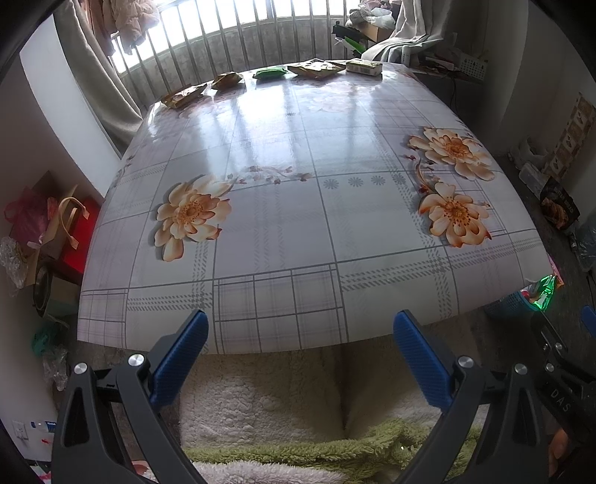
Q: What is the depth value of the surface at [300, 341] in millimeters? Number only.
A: 166
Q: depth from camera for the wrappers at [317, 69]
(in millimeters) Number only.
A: 379
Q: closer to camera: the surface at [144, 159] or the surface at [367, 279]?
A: surface at [367, 279]
